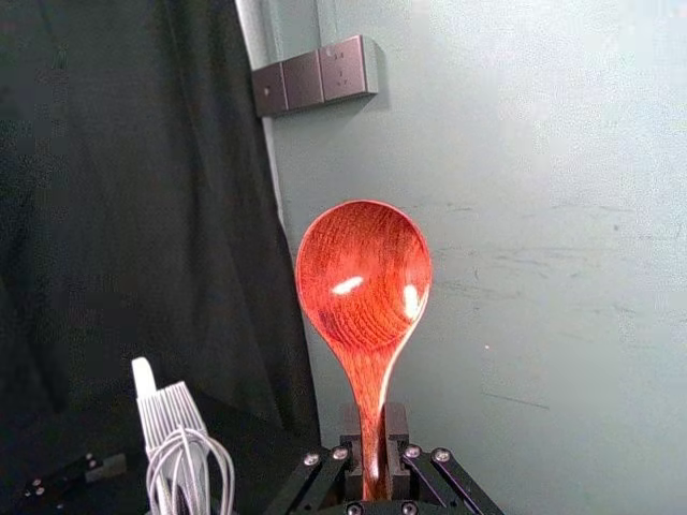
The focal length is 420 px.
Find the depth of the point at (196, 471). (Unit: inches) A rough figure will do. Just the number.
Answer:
10
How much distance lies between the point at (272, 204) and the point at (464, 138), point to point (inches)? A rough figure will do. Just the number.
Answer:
16
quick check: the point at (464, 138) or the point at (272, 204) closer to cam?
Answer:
point at (464, 138)
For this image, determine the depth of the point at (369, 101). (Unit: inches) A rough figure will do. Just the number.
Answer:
29
